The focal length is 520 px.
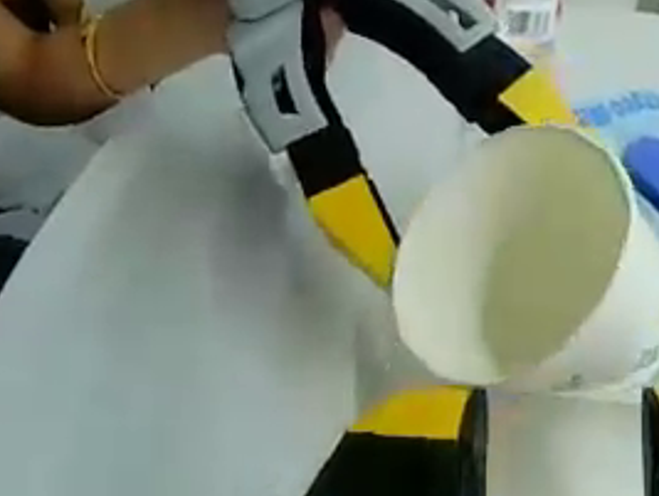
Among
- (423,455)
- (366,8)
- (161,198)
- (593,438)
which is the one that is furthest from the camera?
(161,198)

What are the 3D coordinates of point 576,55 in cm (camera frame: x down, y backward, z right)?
(-18.8, -44.0, 23.3)

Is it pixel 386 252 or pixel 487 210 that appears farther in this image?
pixel 386 252

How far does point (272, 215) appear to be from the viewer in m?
0.269

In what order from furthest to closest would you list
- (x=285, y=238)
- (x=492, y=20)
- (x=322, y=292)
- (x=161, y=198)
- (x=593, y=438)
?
(x=161, y=198) > (x=285, y=238) > (x=322, y=292) > (x=492, y=20) > (x=593, y=438)

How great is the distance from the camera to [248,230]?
0.262 metres

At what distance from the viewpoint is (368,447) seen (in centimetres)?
9.2

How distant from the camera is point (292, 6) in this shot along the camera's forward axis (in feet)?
0.648

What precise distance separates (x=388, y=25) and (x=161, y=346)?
16.0 centimetres

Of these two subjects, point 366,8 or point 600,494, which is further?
point 366,8

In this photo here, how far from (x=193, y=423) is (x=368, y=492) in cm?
11.9

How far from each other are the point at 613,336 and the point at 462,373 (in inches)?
1.44

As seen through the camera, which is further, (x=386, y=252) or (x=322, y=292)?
(x=322, y=292)

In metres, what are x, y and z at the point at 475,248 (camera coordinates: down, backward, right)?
(0.000, -0.134, 0.038)

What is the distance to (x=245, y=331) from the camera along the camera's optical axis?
21.3 centimetres

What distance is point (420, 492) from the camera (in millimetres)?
77

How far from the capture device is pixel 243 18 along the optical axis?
19.5 cm

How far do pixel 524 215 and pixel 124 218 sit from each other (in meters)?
0.221

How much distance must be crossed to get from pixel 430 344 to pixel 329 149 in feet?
0.248

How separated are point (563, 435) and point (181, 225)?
20.2cm

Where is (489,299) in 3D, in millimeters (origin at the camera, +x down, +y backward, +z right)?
(13, -126, 39)

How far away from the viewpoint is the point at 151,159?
320 millimetres

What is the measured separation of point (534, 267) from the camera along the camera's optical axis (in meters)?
0.122
